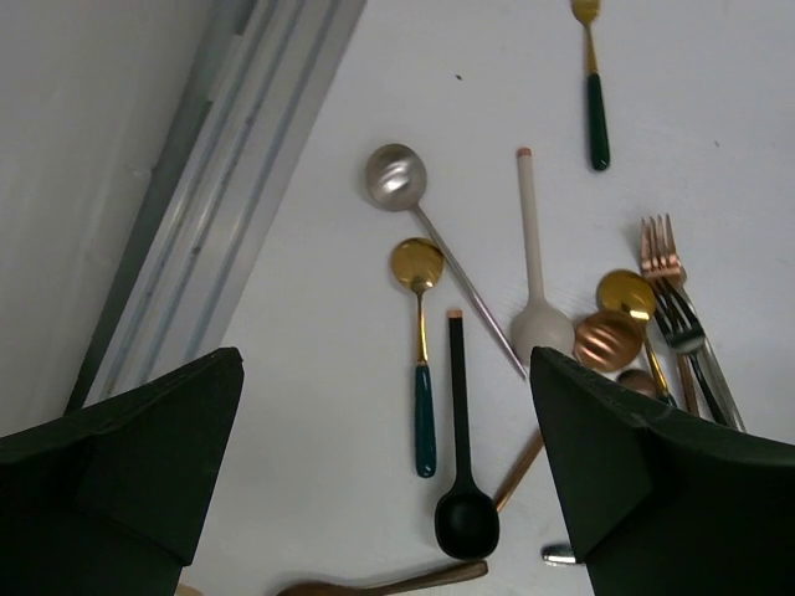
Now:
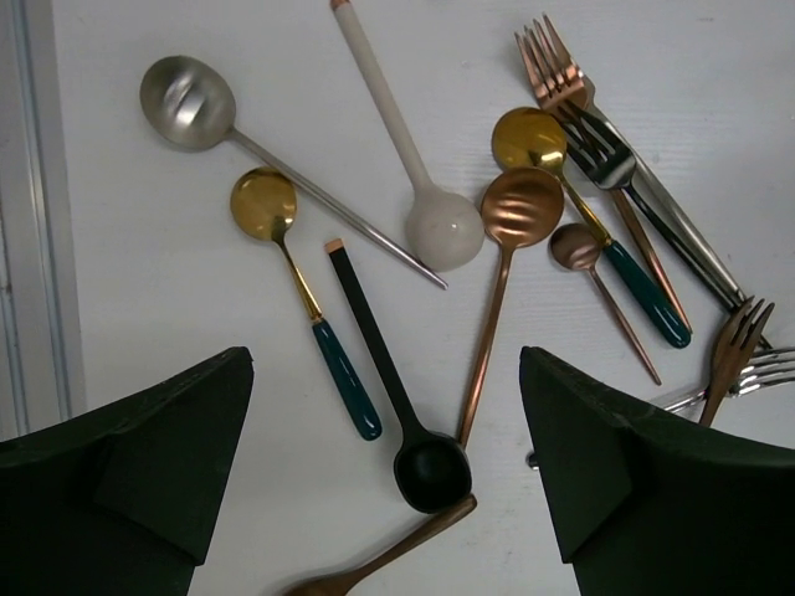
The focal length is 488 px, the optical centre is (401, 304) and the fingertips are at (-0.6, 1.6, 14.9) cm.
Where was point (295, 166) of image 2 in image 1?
[450, 247]
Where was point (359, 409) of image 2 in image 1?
[424, 449]
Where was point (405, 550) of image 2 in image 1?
[411, 588]
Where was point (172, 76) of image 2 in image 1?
[396, 157]
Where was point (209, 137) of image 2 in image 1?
[398, 204]
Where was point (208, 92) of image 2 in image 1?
[412, 176]
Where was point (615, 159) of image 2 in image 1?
[689, 333]
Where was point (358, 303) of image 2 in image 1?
[457, 364]
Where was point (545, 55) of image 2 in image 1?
[658, 241]
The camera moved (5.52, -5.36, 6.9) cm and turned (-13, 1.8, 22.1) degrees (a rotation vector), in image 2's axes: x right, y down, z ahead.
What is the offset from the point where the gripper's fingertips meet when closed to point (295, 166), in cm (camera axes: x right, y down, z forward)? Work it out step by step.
Same point in image 1: (450, 247)
Lens distortion: small
With the camera's turn undone = (450, 247) rotated by (13, -1.8, -22.1) degrees = (389, 120)
Parallax in x = 389 - 295 = 94 px
Pixels from centre = 389 - 401 = -12 px
Depth = (focal length · move right - pixels from centre · move ahead) / parallax = (488 · 5.52 - (-12) · 6.9) / 94 = (2693.76 - (-82.8)) / 94 = 2776.56 / 94 = 29.5 cm
Right of the camera = (x - centre x) · depth / focal length = (295 - 401) · 29.5 / 488 = -6.4 cm
Down from the camera = (y - centre y) · depth / focal length = (166 - 304) · 29.5 / 488 = -8.3 cm
From the fingertips = (right, down, depth) - fingertips = (-6.4, -8.3, 29.5) - (-0.6, 1.6, 14.9) = (-5.8, -9.9, 14.6) cm
Between the fingers? no
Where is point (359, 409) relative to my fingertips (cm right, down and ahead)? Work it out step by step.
Same point in image 1: (424, 449)
Lens distortion: small
With the camera's turn undone = (424, 449) rotated by (13, -1.8, -22.1) degrees = (439, 321)
Parallax in y = 321 - 409 = -88 px
Pixels from centre = 321 - 304 = 17 px
Depth = (focal length · move down - pixels from centre · move ahead) / parallax = (488 · (-5.36) - 17 · 6.9) / (-88) = (-2615.68 - 117.3) / (-88) = -2732.98 / (-88) = 31.1 cm
Right of the camera = (x - centre x) · depth / focal length = (359 - 401) · 31.1 / 488 = -2.7 cm
Down from the camera = (y - centre y) · depth / focal length = (409 - 304) · 31.1 / 488 = 6.7 cm
From the fingertips = (right, down, depth) - fingertips = (-2.7, 6.7, 31.1) - (-0.6, 1.6, 14.9) = (-2.1, 5.1, 16.2) cm
Between the fingers? no
